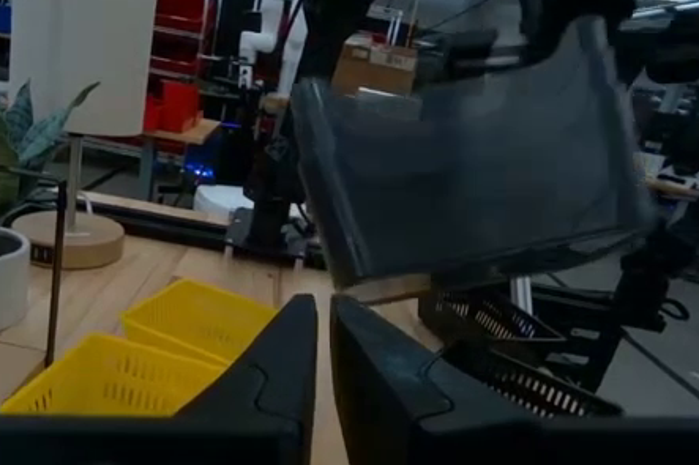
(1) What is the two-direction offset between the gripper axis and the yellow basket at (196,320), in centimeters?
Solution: left by 10.0, then down by 20.5
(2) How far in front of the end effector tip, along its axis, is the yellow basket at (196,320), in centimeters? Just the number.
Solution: 36.0
